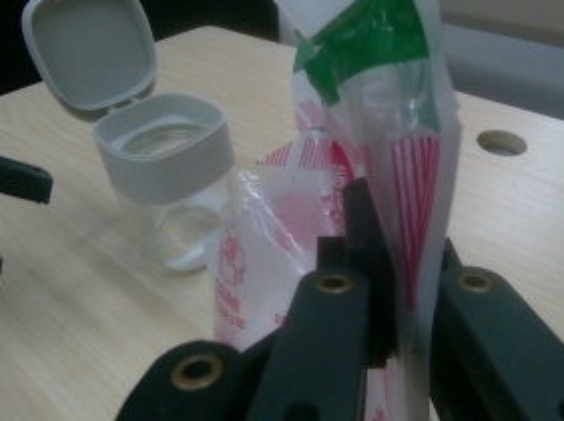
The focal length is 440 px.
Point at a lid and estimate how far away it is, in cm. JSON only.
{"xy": [85, 21], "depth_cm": 27.0}
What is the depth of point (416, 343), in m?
0.071
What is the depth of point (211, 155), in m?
0.277
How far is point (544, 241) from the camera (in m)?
0.338
